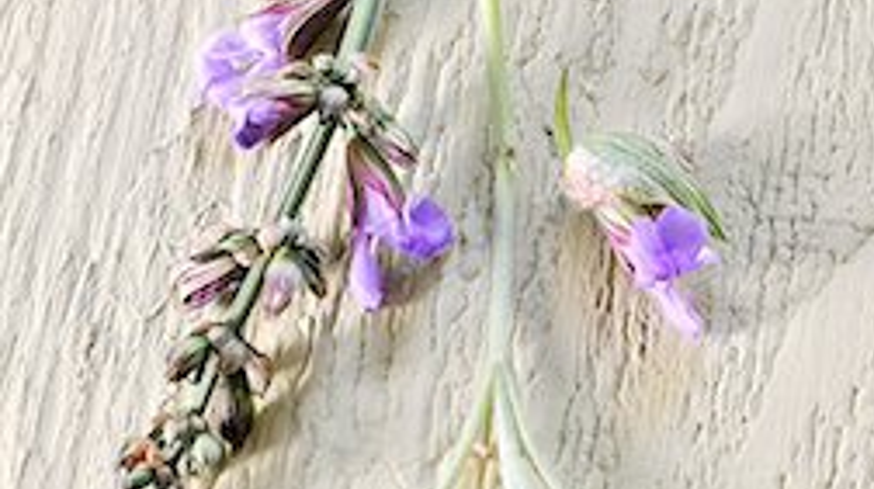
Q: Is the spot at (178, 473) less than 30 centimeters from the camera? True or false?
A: false
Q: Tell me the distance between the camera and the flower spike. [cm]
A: 55.0 centimeters
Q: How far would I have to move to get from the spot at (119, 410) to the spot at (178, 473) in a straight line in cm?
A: 2.2 centimeters
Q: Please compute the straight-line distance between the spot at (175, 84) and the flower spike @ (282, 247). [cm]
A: 5.5 centimeters
